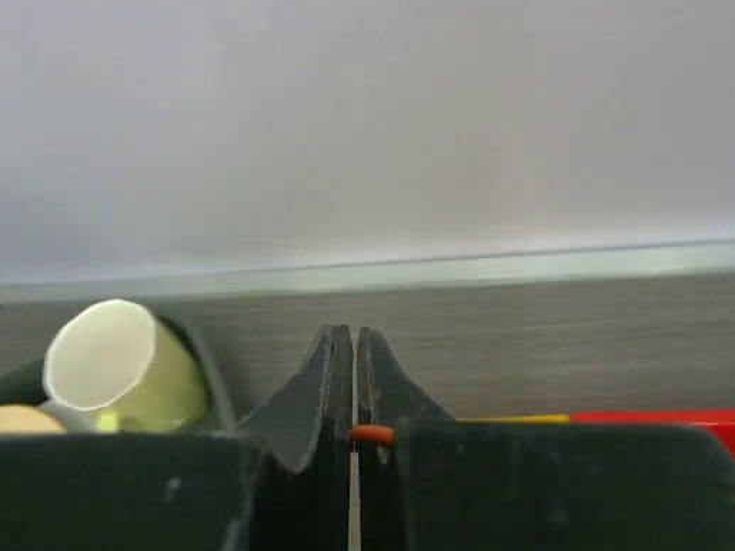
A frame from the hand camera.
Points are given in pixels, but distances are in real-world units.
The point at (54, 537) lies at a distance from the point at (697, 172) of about 45.6cm.
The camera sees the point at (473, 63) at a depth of 32.9cm.
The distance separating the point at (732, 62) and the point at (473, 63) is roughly 14.7cm.
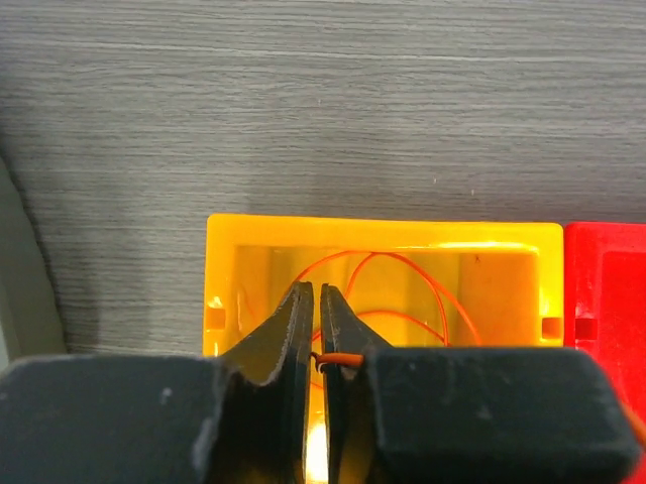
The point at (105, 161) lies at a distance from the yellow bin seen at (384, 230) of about 16.6cm.
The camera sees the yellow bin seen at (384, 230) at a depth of 13.2cm.
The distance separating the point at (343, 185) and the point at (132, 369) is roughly 18.3cm.
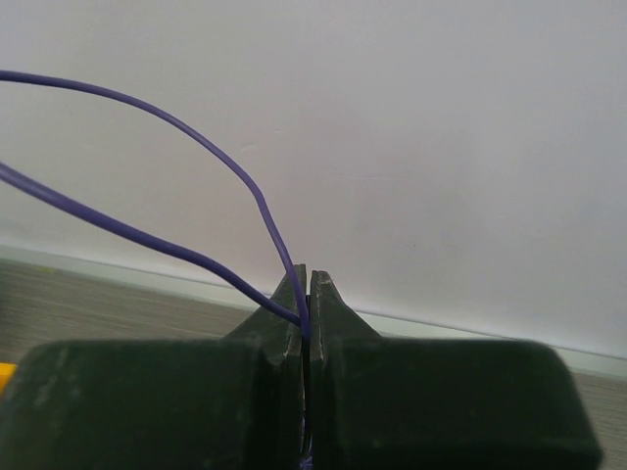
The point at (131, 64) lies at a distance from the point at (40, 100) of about 11.7cm.
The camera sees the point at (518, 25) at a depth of 22.2cm.
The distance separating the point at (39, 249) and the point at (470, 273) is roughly 57.8cm.
